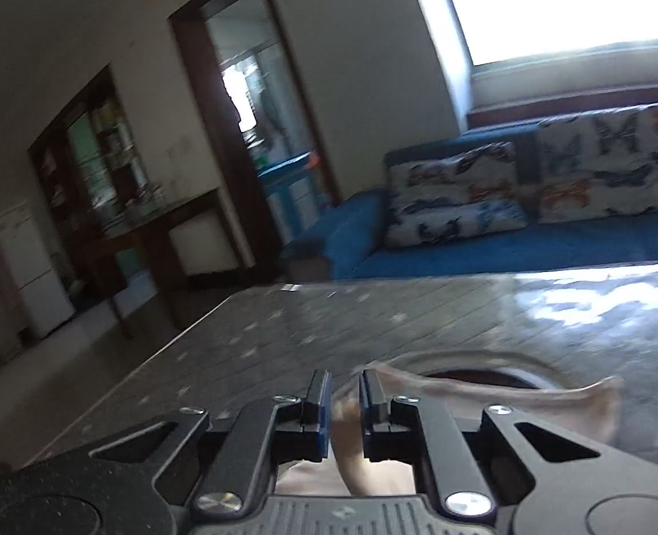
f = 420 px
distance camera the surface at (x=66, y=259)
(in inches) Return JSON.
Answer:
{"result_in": 173}
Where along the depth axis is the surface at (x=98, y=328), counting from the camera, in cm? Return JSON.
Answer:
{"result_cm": 347}
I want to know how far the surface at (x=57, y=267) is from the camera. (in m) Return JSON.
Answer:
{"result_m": 4.27}
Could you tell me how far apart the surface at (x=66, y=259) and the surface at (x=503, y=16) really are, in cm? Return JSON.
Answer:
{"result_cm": 500}
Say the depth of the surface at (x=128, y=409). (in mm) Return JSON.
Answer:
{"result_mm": 591}
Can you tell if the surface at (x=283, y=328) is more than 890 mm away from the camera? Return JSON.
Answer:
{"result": false}
